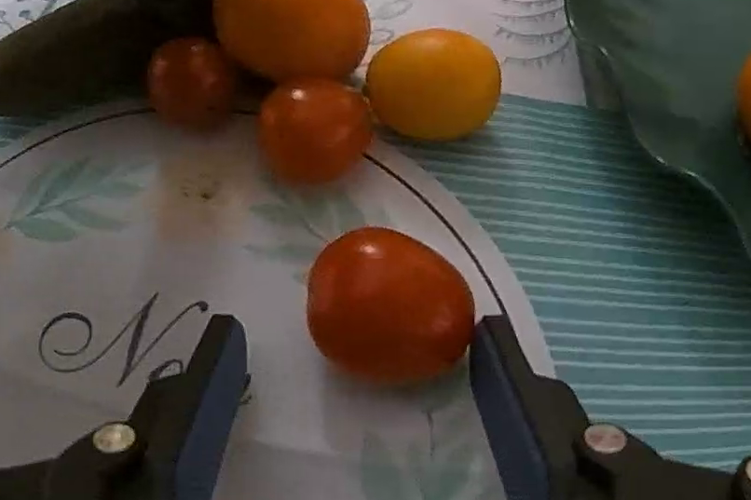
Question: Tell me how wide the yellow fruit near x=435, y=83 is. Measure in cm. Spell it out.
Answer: Four centimetres

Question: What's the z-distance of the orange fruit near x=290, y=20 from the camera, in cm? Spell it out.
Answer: Fourteen centimetres

